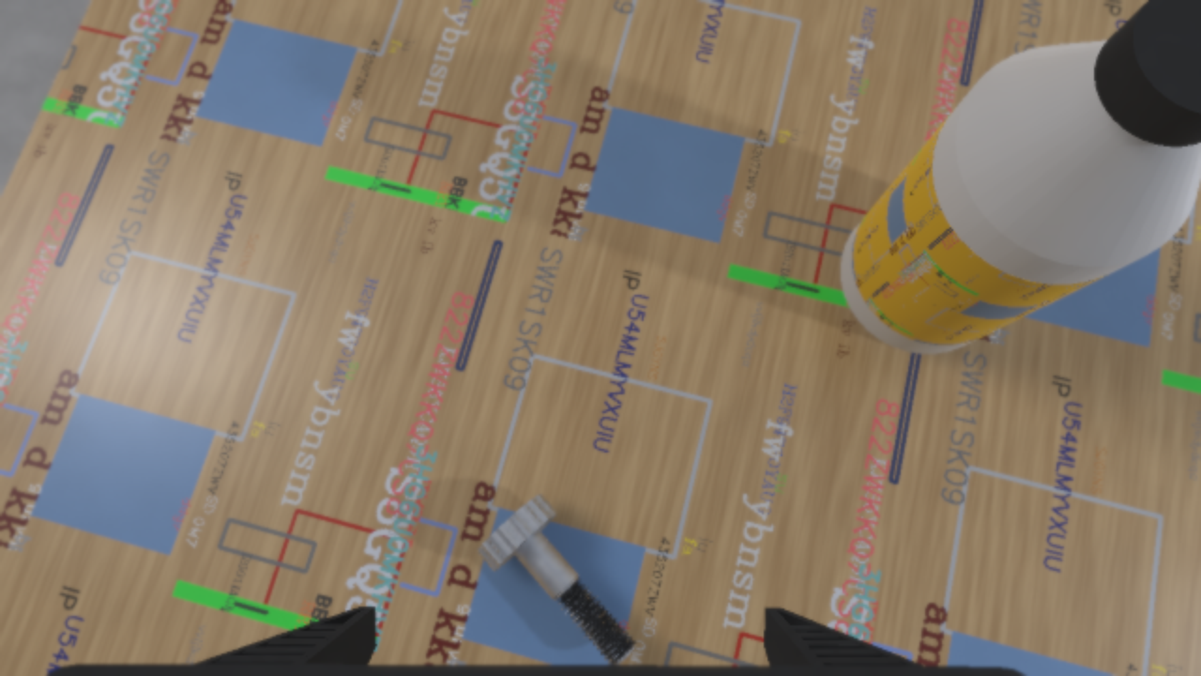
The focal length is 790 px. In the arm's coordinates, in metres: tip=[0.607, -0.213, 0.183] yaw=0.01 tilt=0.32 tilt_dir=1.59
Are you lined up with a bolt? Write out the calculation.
Bolt: at (556, 575)
Spot straight below the gripper: (589, 575)
Error right in the picture ≈ -0.010 m
Error up in the picture ≈ 0.001 m
Picture right, in the arm's axes = (cos(yaw), sin(yaw)) = (cos(0.01), sin(0.01)) = (1.000, 0.010)
Picture up, in the arm's axes = (-sin(yaw), cos(yaw)) = (-0.010, 1.000)
Move = error right × picture right + error up × picture up = -0.010 × (1.000, 0.010) + 0.001 × (-0.010, 1.000) = (-0.010, 0.001) m
Goal = tip + move = (0.607, -0.213) + (-0.010, 0.001) = (0.597, -0.212) m
Distance to move = √((-0.010)² + 0.001²) = 0.010 m
Lined up (within 0.02 m)? 0.010 < 0.02, so yes
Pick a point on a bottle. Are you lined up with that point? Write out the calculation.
Bottle: at (1036, 184)
Spot straight below the gripper: (589, 575)
Error right in the picture ≈ 0.109 m
Error up in the picture ≈ 0.096 m
Picture right, in the arm's axes = (cos(yaw), sin(yaw)) = (cos(0.01), sin(0.01)) = (1.000, 0.010)
Picture up, in the arm's axes = (-sin(yaw), cos(yaw)) = (-0.010, 1.000)
Move = error right × picture right + error up × picture up = 0.109 × (1.000, 0.010) + 0.096 × (-0.010, 1.000) = (0.108, 0.097) m
Goal = tip + move = (0.607, -0.213) + (0.108, 0.097) = (0.715, -0.116) m
Distance to move = √(0.108² + 0.097²) = 0.145 m
Lined up (within 0.02 m)? 0.145 ≥ 0.02, so no
